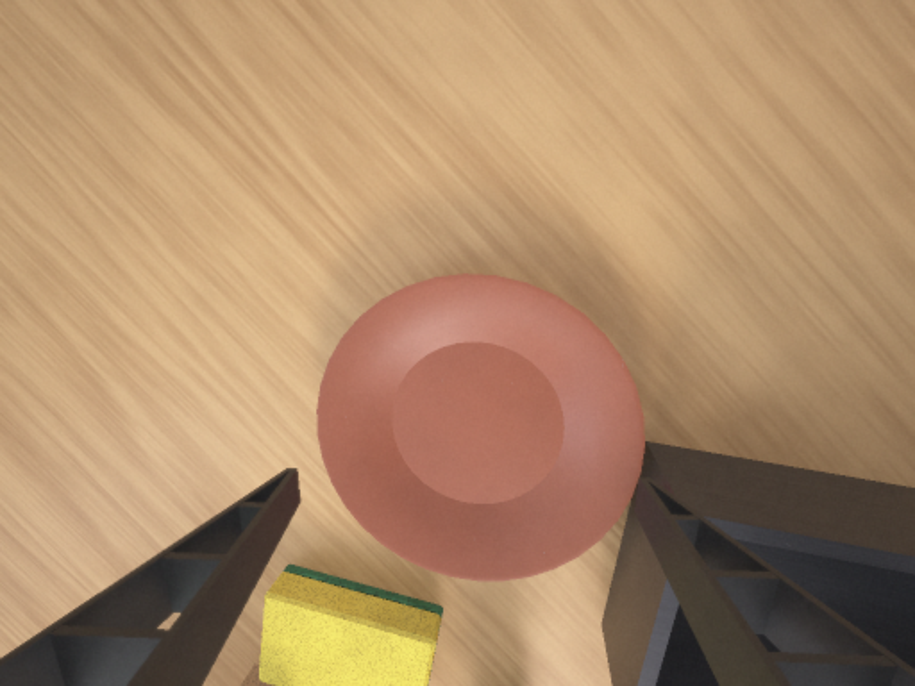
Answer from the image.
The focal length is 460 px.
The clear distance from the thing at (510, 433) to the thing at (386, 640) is 4 cm.
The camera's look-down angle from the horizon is 74 deg.
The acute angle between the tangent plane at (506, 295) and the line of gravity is 63 deg.
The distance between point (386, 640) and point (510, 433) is 14 cm.
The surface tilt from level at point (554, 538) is 27 deg.
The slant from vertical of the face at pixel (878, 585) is 90 deg.
